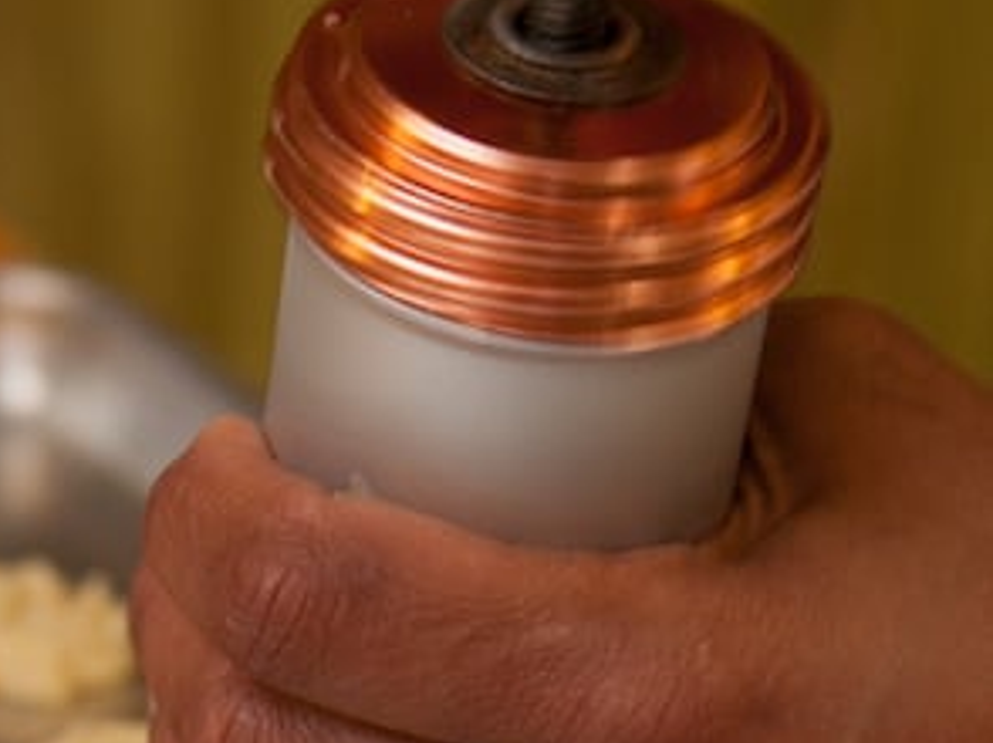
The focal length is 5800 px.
| viewer distance to the copper metal lid located at (545, 170) | 63.2 centimeters |
| viewer distance to the spot at pixel (572, 8) | 65.0 centimeters |
| viewer distance to the spot at pixel (586, 69) | 64.8 centimeters |
| viewer distance to the spot at pixel (481, 146) | 63.5 centimeters |
| viewer distance to the spot at pixel (687, 72) | 65.0 centimeters |
| spatial distance the copper metal lid located at (545, 170) to the spot at pixel (481, 146) | 0.8 centimeters |
| measured distance the spot at pixel (572, 8) to the spot at pixel (687, 72) | 1.5 centimeters |
